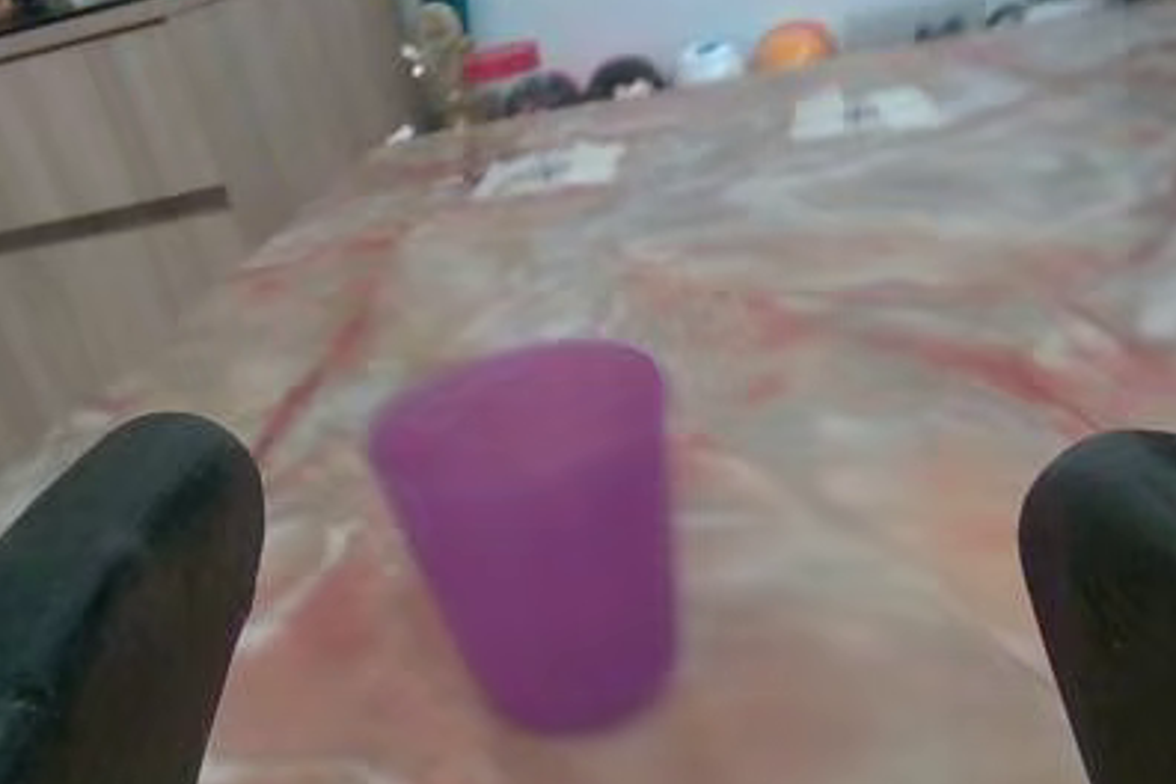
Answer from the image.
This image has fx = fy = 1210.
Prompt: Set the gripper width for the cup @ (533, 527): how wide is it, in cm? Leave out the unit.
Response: 6.2

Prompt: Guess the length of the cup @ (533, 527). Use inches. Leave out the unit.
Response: 3.7

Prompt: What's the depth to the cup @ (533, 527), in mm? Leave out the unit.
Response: 253

